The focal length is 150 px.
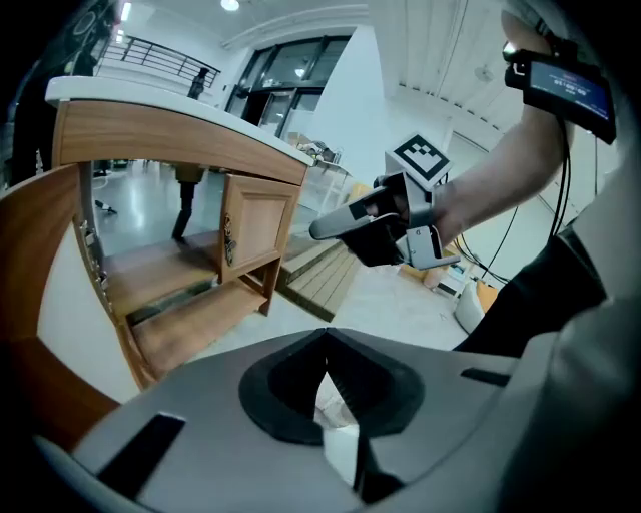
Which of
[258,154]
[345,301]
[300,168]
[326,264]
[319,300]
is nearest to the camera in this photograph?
[258,154]

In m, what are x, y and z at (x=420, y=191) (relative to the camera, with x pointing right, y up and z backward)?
(0.099, 0.067, -0.133)

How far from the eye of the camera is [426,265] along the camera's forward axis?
0.151 meters

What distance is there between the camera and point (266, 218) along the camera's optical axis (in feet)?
1.421

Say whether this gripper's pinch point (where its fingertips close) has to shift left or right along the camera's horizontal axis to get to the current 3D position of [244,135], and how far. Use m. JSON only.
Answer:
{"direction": "left", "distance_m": 0.162}

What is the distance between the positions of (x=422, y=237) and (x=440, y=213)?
0.139 ft

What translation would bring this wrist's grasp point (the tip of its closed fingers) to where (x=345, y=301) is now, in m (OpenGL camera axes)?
(0.154, -0.275, -0.990)

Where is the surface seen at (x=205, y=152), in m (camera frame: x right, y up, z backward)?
(-0.197, 0.176, -0.188)

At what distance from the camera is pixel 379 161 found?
2185 mm

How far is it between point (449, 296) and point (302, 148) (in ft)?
11.080

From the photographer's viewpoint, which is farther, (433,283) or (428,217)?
(433,283)

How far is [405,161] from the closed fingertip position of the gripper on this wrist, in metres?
0.177

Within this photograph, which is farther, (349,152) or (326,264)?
(349,152)

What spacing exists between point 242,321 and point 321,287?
0.531 metres

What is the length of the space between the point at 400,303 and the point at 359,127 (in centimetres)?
278.2

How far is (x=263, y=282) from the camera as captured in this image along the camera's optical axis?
68.9 centimetres

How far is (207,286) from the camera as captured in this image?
27.58 inches

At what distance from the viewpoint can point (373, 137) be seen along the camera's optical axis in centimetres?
209.8

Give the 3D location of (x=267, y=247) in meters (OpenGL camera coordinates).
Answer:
(-0.192, 0.032, -0.509)

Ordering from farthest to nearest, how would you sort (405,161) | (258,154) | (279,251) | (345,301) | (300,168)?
(345,301), (279,251), (300,168), (258,154), (405,161)

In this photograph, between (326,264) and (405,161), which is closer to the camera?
(405,161)

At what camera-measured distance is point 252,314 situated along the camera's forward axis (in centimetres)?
73.7

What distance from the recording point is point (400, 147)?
0.456 ft

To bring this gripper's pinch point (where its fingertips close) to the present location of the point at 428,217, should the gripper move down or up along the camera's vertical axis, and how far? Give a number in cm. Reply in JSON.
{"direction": "up", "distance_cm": 9.4}

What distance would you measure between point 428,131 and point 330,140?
1.702 meters

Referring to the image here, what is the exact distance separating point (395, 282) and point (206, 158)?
6.417 feet

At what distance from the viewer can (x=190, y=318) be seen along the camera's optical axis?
17.57 inches
